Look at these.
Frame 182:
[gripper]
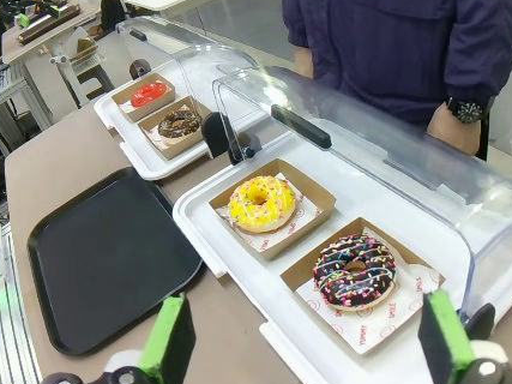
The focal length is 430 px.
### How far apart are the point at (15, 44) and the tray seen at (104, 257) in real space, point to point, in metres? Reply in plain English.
Roughly 1.825m.

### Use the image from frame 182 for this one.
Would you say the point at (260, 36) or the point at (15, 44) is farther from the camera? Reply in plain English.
The point at (260, 36) is the farther one.

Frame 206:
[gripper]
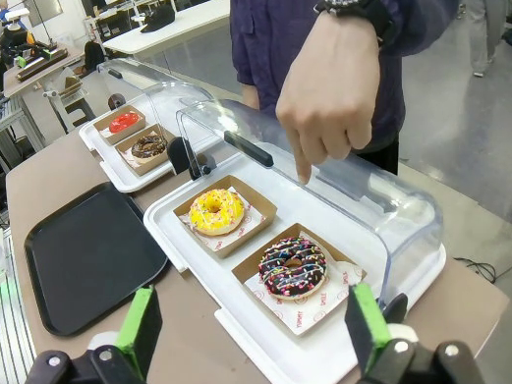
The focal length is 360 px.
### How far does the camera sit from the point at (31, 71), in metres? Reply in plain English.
I'd say 1.735m.

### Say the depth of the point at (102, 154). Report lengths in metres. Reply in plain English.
Its depth is about 0.852m.

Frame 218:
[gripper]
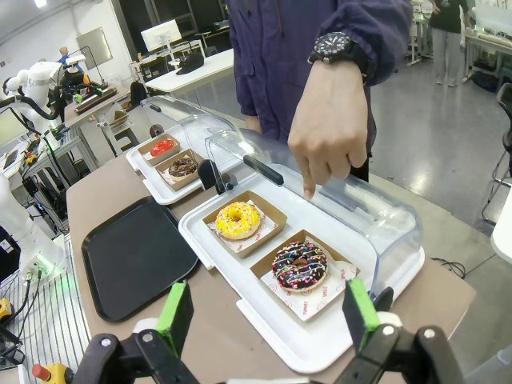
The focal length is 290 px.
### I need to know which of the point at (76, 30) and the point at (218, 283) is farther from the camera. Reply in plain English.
The point at (76, 30) is more distant.

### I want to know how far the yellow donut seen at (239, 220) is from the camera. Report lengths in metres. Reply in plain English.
That's 0.604m.

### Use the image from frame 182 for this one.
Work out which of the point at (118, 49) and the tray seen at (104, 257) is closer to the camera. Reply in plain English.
Closer: the tray seen at (104, 257)

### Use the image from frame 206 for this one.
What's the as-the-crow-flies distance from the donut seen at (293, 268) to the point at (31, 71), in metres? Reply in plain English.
Somewhere around 2.055m.

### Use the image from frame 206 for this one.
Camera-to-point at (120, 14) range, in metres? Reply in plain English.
The camera is 3.065m from the point at (120, 14).

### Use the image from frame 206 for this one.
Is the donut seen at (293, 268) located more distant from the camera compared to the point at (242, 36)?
No.

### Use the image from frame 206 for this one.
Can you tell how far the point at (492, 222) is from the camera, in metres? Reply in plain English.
Maybe 1.268m.

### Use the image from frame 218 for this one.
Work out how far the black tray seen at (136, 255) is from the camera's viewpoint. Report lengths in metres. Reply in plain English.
Somewhere near 0.626m.

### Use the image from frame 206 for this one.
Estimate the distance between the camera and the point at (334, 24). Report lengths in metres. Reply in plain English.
About 0.296m.

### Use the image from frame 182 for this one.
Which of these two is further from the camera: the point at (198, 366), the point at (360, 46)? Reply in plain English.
The point at (360, 46), by depth.

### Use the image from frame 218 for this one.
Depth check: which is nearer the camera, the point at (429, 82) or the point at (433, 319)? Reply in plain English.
Pretty sure it's the point at (433, 319).

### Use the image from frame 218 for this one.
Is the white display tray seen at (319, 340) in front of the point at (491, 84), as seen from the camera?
Yes.

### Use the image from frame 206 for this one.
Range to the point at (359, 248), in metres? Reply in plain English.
0.512m or so.

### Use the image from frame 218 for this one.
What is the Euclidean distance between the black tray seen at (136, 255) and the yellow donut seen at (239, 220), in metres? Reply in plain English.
0.259m or so.

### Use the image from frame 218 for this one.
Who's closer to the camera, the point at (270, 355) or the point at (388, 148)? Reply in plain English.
The point at (270, 355) is the nearer one.

